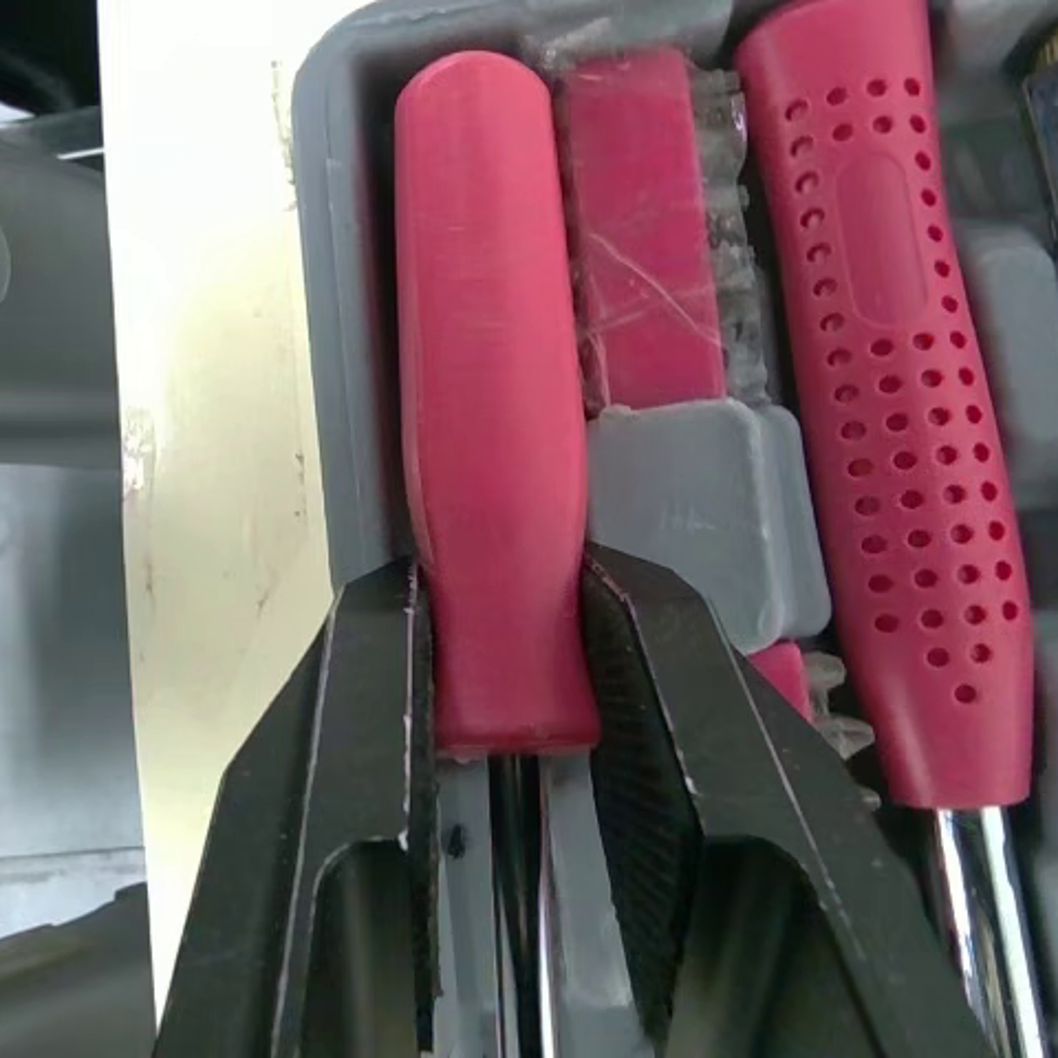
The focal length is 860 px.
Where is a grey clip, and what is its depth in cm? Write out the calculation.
Pixel: (708, 499)
Opposite edges: (604, 545), (812, 507)
Size in the image = √((812 − 604)² + (545 − 507)²) = 211 px
True size ≈ 2.5 cm
Depth = focal length × true size ÷ size in the image = 860 × 2.5 ÷ 211 = 10.2 cm
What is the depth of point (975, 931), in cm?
9.2
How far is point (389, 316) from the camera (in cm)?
10.8
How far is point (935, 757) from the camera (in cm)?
9.2
